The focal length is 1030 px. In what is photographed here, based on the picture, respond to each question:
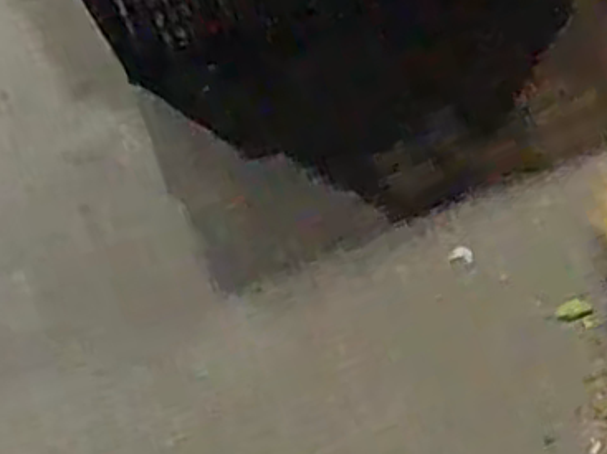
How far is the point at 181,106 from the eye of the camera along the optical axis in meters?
1.605

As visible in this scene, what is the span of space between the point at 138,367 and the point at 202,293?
133 millimetres

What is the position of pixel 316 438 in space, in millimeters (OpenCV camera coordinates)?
(18, 284, 1379)

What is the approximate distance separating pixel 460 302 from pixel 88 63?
69.7 cm

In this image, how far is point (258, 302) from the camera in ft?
4.724

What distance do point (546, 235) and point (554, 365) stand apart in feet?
0.618

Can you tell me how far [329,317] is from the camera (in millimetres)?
1421

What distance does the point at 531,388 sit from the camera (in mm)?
1362

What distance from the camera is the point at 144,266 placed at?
146.9 centimetres

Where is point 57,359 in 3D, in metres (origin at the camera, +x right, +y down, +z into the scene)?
(-0.336, 0.184, 1.465)

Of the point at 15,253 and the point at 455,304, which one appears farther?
the point at 15,253

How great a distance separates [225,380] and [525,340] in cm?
41.2

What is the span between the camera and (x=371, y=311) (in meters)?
1.413

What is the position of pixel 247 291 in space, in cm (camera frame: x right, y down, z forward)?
(-7.6, 9.0, 145.0)

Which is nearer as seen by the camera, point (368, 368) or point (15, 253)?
point (368, 368)

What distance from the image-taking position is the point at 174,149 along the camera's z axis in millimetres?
1599

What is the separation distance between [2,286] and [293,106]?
495 mm

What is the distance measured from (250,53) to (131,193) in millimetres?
274

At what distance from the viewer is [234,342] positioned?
56.38 inches

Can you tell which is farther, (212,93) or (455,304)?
(212,93)

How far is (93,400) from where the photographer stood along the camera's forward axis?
143.0 cm
